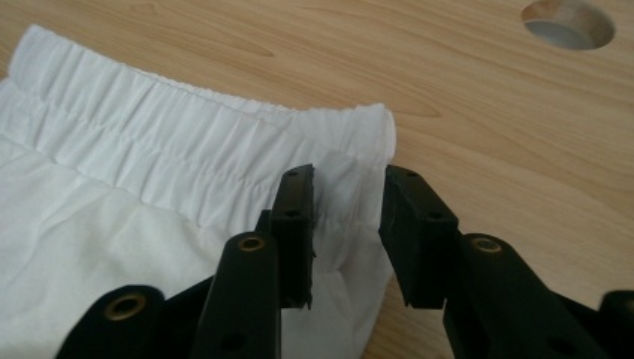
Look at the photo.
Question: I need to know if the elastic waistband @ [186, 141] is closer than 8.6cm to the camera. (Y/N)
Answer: N

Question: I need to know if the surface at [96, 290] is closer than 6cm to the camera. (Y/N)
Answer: N

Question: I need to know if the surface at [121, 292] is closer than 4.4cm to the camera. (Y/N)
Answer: N

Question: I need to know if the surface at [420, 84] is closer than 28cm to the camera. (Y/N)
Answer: Y

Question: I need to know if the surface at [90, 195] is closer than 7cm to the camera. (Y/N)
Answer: N

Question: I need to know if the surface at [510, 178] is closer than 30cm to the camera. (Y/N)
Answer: Y

